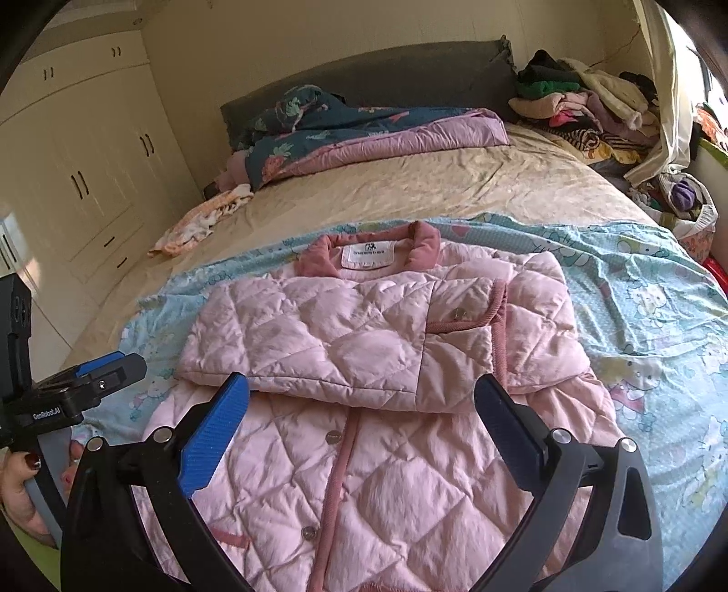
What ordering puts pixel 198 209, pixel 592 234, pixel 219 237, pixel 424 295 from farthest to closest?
pixel 198 209
pixel 219 237
pixel 592 234
pixel 424 295

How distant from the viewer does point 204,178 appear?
224.8 centimetres

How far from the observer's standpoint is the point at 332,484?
0.649 ft

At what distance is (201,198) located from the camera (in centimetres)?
241.7

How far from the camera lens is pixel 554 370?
0.680 ft

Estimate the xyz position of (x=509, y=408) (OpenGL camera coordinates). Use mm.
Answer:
(49, -37, -79)

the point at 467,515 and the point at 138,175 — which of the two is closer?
the point at 467,515

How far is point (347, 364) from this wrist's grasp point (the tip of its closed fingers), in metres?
0.124

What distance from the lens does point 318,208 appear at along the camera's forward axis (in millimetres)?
772

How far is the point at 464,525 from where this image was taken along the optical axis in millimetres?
144

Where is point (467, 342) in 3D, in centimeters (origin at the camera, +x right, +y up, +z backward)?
(9.2, -3.8, -22.9)

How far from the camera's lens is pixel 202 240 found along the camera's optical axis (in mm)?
903

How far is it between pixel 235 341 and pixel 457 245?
0.341 m

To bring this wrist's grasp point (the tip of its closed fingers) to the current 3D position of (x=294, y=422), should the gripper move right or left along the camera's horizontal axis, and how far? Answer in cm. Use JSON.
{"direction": "left", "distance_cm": 6.9}

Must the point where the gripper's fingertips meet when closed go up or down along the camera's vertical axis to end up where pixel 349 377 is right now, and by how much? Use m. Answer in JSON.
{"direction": "down", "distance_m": 0.034}

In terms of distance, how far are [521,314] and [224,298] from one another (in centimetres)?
40.0

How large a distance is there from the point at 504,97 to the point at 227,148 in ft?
7.344

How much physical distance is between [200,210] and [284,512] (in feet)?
3.977

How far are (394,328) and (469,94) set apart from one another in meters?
1.806

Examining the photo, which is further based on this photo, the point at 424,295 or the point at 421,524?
the point at 424,295

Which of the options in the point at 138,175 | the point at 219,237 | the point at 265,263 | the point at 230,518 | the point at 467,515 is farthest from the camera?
the point at 138,175

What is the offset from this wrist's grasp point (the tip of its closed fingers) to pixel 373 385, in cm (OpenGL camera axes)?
(0.9, -3.8, -10.4)

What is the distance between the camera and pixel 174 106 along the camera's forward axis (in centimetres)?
171.1

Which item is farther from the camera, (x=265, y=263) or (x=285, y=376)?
(x=265, y=263)

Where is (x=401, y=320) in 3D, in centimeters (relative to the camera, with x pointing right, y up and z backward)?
(4.0, -2.2, -27.9)

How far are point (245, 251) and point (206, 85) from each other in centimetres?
220.9

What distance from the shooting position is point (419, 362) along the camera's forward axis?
9.40 inches
